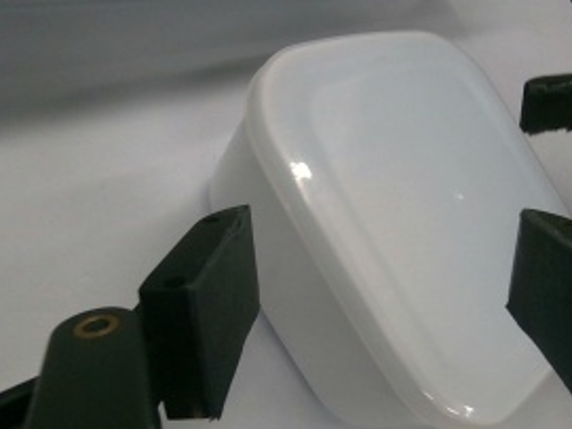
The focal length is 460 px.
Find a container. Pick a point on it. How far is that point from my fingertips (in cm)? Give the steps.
Where the fingertips would meet: at (375, 233), depth ≈ 10.8 cm
Container: at (404, 212), depth ≈ 13.5 cm
Ahead = object depth - fingertip depth = 13.5 - 10.8 = 2.7 cm
Right of the fingertips ≈ 1.0 cm
Down from the fingertips ≈ -0.8 cm
Distance = sqrt(ahead^2 + right^2 + down^2) = sqrt(2.7^2 + 1.0^2 + (-0.8)^2) = 3.0 cm
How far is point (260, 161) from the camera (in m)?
0.122
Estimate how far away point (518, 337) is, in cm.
14.3
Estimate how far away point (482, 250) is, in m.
0.149
